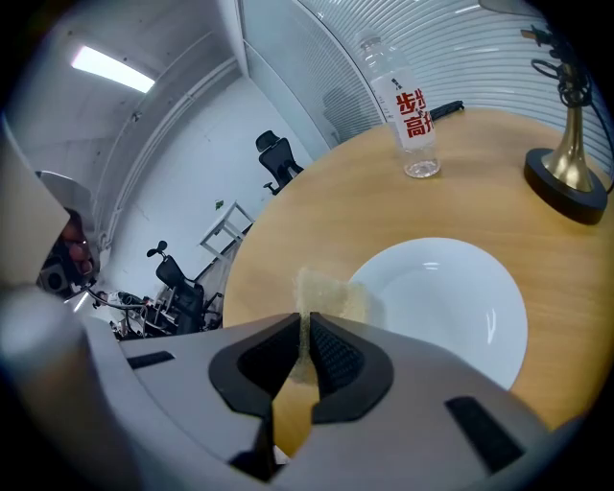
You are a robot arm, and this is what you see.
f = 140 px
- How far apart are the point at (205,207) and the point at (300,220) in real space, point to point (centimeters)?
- 323.1cm
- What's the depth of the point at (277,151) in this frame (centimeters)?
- 167.8cm
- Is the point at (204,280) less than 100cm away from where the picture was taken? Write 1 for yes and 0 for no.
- 0
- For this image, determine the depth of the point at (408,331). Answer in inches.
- 3.4in
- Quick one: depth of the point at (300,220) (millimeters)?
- 331mm
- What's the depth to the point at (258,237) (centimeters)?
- 43.0cm
